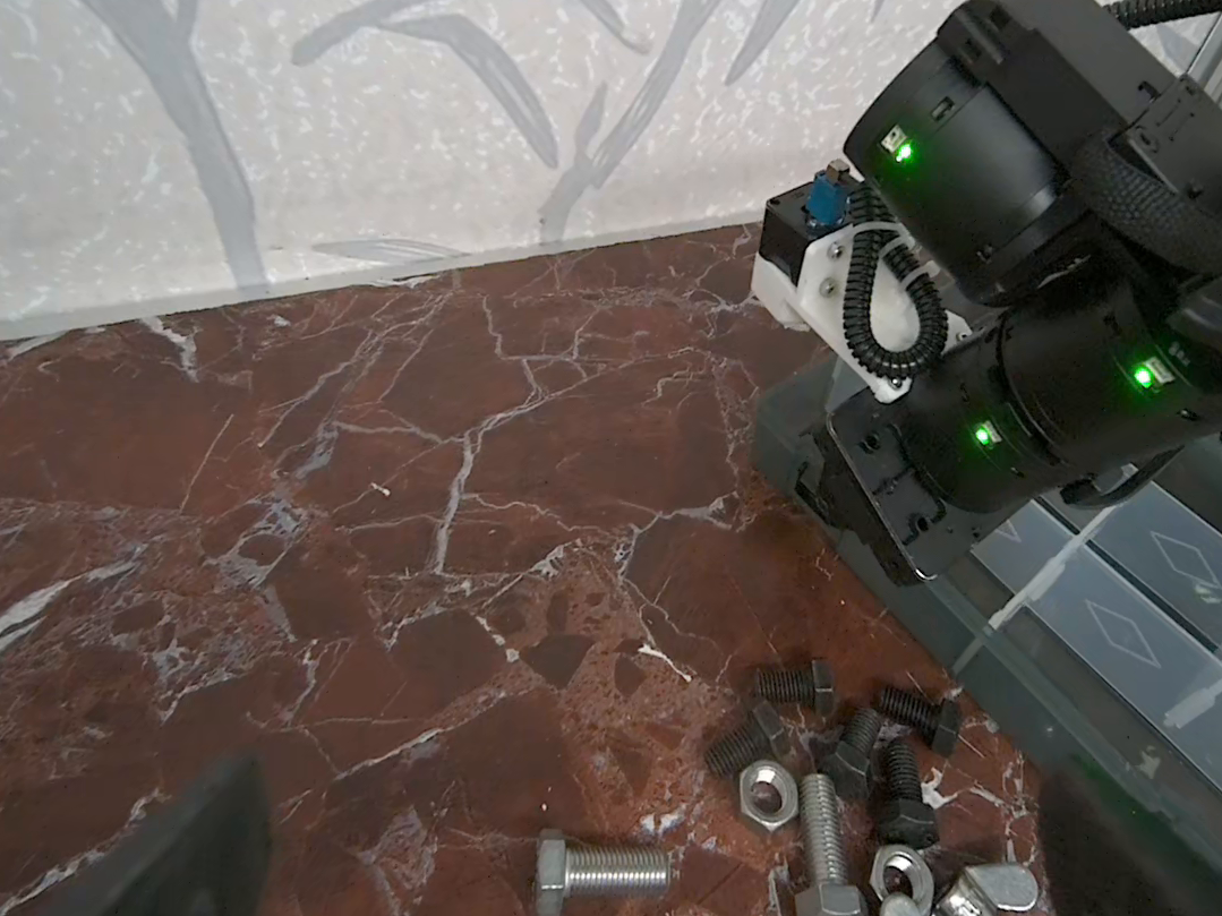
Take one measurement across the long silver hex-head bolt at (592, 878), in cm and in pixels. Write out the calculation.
Actual size ≈ 5.3 cm
Edges: (536, 874), (671, 885)
Apparent size = √((671 − 536)² + (885 − 874)²) = 135 px
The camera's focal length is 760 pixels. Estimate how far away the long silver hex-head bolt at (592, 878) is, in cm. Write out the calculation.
Depth = focal length × actual size / apparent size = 760 × 5.3 / 135 = 29.8 cm
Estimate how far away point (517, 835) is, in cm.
30.1
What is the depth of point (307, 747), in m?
0.314
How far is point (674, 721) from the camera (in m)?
0.336
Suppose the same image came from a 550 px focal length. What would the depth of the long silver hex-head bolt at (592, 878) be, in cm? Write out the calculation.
Depth = focal length × actual size / apparent size = 550 × 5.3 / 135 = 21.6 cm
